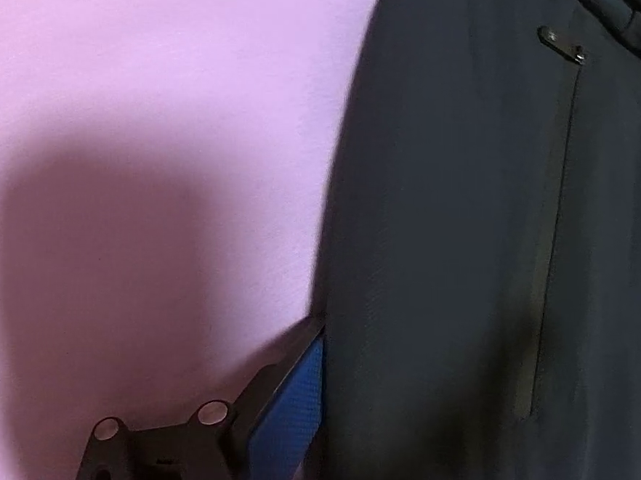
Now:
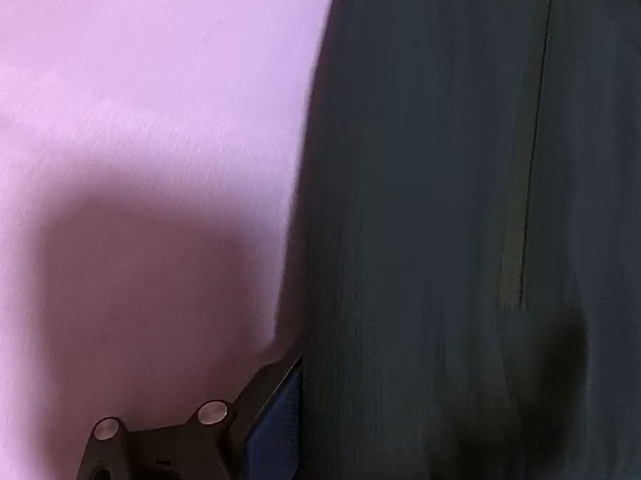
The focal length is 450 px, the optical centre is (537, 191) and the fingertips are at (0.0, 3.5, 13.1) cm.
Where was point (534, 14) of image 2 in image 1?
[561, 92]
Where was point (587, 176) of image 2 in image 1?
[599, 275]
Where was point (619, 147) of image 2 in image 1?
[629, 243]
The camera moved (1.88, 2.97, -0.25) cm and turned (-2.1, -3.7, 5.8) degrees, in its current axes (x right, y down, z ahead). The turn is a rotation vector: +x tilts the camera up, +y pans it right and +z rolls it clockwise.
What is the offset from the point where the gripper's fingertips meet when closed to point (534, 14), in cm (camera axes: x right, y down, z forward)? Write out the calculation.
In image 1: (561, 92)
Lens distortion: too large to triangulate
Estimated depth ≈ 19.0 cm
Right of the camera ≈ -0.1 cm
Down from the camera ≈ -7.9 cm
From the fingertips = (right, down, depth) - fingertips = (-0.1, -7.9, 19.0) - (0.0, 3.5, 13.1) = (-0.1, -11.4, 5.9) cm
Between the fingers? no
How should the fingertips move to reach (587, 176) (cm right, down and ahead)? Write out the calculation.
In image 1: (599, 275)
Lens distortion: small
Without the rotation = (599, 275) rotated by (2.1, 3.7, -5.8) degrees = (636, 251)
Disparity in y = 251 - 176 = 75 px
Pixels from centre = 251 - 191 = 60 px
Depth = (focal length × move down - pixels from centre × move ahead) / disparity = (450 × 2.97 - 60 × (-0.25)) / 75 = (1336.5 - (-15)) / 75 = 1351.5 / 75 = 18.0 cm
Right of the camera = (x - centre x) × depth / focal length = (587 - 537) × 18.0 / 450 = 2.0 cm
Down from the camera = (y - centre y) × depth / focal length = (176 - 191) × 18.0 / 450 = -0.6 cm
From the fingertips = (right, down, depth) - fingertips = (2.0, -0.6, 18.0) - (0.0, 3.5, 13.1) = (2.0, -4.1, 4.9) cm
Between the fingers? no
